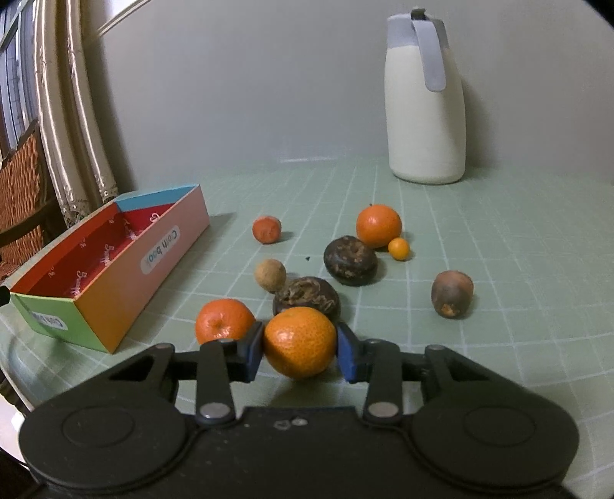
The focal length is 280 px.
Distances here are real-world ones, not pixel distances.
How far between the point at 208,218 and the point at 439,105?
0.360 meters

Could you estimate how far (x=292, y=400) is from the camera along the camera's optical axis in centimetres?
14.6

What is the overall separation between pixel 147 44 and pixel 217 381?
32.03 inches

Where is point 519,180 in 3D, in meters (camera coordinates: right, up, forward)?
(0.381, 0.140, 0.374)

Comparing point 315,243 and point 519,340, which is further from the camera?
point 315,243

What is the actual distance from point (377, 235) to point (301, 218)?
0.127 metres

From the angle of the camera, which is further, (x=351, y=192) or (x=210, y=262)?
(x=351, y=192)

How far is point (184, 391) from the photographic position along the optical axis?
150mm

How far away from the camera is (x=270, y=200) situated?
423mm

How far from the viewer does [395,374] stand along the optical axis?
0.072 metres

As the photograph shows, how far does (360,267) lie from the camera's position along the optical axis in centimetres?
21.5

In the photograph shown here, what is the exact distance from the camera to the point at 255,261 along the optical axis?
11.04 inches

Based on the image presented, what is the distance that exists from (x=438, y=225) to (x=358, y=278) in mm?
140

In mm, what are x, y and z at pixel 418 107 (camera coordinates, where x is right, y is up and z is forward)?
(165, 215, 331)

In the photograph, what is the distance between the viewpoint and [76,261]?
0.302 metres

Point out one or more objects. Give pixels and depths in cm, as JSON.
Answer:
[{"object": "orange tangerine", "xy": [300, 341], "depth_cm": 12.2}, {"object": "empty red-lined box", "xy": [111, 280], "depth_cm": 19.8}, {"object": "white jug", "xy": [424, 100], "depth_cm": 32.1}, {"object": "dark wrinkled fruit", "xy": [307, 298], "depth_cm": 18.2}]

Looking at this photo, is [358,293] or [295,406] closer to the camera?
[295,406]

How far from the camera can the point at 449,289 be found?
167 millimetres
